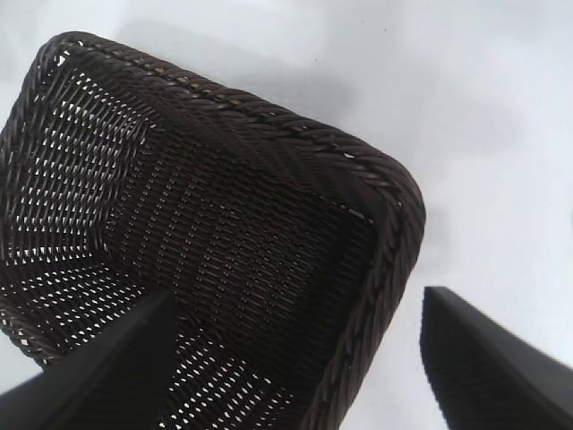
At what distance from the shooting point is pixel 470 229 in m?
0.277

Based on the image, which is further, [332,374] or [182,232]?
[182,232]

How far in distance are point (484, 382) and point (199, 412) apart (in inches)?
8.38

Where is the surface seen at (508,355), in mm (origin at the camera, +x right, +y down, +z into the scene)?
(40, 27, 85)

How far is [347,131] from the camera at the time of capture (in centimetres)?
31.9

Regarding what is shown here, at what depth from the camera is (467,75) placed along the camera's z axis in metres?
0.299

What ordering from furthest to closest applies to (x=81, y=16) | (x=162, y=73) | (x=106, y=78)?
(x=81, y=16) → (x=106, y=78) → (x=162, y=73)

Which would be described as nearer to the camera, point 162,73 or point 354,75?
point 162,73

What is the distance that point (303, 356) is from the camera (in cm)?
29.1

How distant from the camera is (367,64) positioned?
32.6cm

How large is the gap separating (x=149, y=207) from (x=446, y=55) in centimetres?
24.1

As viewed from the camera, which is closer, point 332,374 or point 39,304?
point 332,374

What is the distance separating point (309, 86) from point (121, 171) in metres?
0.166

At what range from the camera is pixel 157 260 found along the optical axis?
0.347 meters

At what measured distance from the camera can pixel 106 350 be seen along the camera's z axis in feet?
0.289

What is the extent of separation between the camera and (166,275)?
1.118 feet

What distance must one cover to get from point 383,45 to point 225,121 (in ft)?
0.479

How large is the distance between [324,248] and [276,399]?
97 mm

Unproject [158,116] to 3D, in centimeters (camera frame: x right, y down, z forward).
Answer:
(-10.2, -6.9, 36.0)

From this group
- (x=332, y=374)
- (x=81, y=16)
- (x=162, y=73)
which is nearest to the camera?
(x=332, y=374)

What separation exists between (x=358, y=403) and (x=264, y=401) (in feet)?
0.186

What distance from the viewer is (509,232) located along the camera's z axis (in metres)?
0.269

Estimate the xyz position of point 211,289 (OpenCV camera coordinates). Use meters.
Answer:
(-0.055, 0.060, 0.325)
